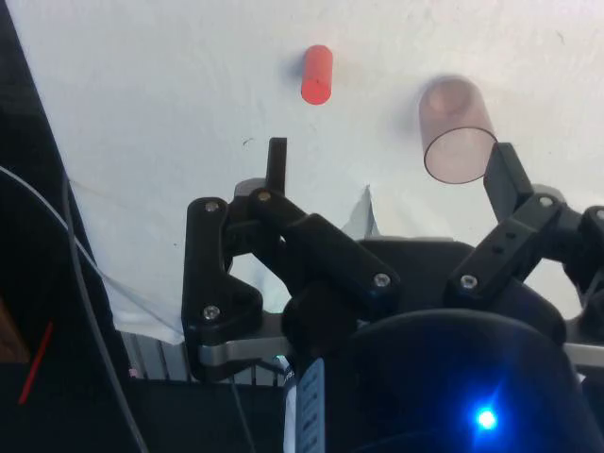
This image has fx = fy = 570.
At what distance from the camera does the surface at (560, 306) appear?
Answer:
About 85.6 cm.
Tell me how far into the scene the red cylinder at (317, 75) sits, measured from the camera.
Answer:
Maybe 52.7 cm.
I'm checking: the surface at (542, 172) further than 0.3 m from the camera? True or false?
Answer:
True.
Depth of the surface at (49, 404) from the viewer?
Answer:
Roughly 106.4 cm.
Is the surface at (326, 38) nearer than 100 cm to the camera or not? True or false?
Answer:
True.
